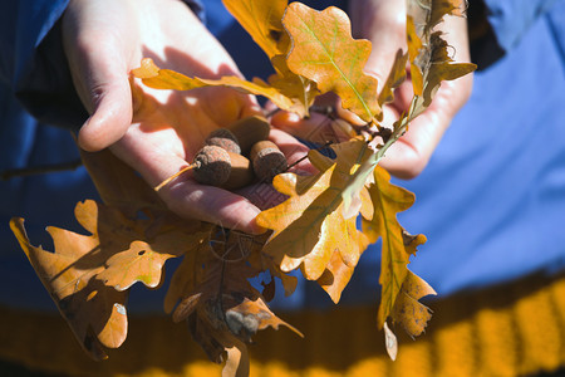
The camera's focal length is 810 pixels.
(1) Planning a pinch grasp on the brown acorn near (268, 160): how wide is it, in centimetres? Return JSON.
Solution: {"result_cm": 1.3}
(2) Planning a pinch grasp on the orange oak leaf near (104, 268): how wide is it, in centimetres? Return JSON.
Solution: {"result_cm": 5.1}
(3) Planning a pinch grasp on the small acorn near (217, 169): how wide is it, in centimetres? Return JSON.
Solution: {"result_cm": 1.5}
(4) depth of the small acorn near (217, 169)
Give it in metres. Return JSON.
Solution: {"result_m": 0.311}
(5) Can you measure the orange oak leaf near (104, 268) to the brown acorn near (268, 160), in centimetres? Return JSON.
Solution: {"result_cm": 7.6}
